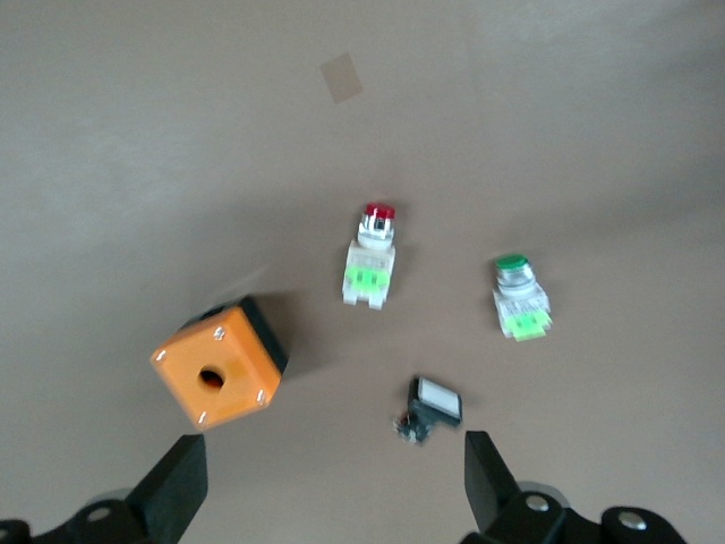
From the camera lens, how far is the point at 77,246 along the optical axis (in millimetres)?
386

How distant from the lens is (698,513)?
1.446 feet

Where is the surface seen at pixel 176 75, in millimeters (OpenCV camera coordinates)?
(-145, -153, 332)

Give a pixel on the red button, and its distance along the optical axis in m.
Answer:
(370, 255), 0.346 m

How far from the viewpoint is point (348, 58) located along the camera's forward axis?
32.0cm

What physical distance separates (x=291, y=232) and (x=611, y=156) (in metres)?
0.257

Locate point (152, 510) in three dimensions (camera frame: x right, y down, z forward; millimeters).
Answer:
(-56, 61, 114)

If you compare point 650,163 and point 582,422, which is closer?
point 650,163

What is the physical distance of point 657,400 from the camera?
400 mm

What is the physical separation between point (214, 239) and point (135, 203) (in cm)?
7.2

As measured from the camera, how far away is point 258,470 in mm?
461

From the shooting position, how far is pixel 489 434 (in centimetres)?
42.5

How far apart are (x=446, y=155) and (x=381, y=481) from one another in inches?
12.98

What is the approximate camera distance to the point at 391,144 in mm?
339

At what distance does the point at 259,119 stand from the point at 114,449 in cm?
37.9

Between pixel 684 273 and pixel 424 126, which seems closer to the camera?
pixel 424 126

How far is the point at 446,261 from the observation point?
1.208ft

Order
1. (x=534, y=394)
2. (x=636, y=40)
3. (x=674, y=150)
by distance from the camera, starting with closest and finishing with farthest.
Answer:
(x=636, y=40) → (x=674, y=150) → (x=534, y=394)
